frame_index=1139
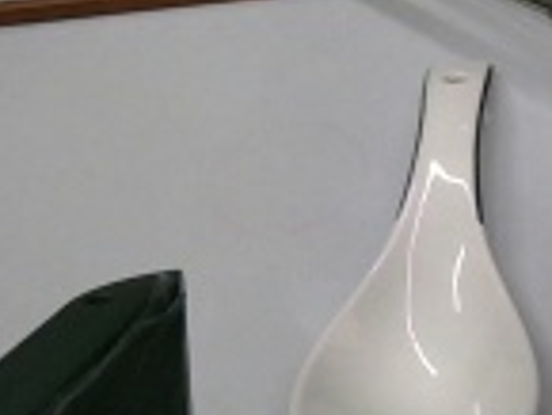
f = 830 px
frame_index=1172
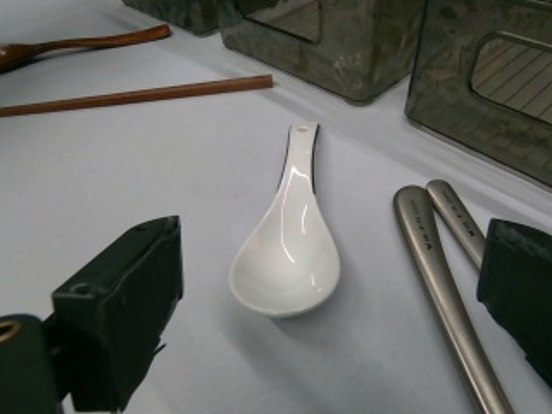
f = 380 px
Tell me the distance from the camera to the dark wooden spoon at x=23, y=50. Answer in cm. 32.0
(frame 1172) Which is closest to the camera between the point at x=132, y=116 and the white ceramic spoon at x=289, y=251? white ceramic spoon at x=289, y=251
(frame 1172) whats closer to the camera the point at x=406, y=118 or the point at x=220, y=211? point at x=220, y=211
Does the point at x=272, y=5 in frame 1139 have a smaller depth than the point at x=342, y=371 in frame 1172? nope
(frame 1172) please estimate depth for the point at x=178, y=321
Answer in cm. 15.1
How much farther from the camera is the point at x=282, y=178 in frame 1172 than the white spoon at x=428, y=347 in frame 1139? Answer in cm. 3.0
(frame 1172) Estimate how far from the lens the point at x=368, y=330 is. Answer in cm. 13.9
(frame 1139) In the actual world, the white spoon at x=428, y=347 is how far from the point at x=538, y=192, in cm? 5.5
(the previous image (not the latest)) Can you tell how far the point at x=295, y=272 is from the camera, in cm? 18.4
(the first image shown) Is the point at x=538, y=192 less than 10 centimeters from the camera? nope
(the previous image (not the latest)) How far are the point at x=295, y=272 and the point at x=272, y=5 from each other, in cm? 11.1
